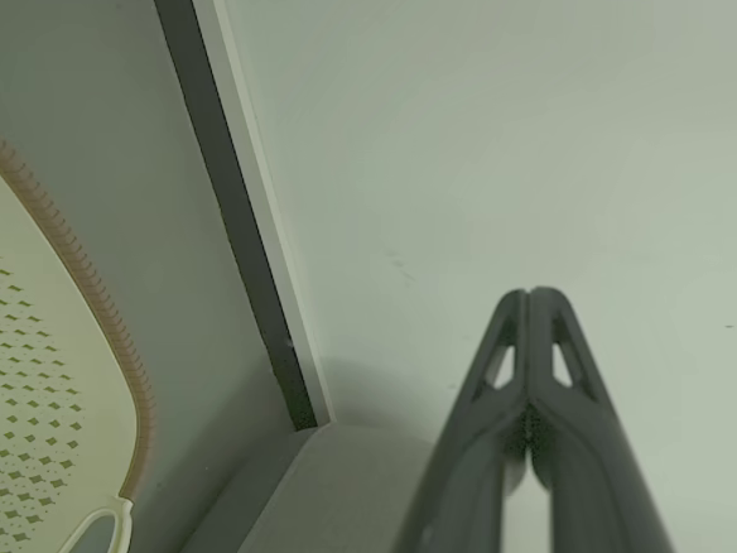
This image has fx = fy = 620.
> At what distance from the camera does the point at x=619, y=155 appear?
500 mm
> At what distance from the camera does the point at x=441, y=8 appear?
520 mm
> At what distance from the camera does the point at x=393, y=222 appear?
638 mm
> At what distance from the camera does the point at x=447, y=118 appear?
561 mm
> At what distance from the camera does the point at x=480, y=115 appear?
544 mm
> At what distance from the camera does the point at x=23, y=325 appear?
473 mm
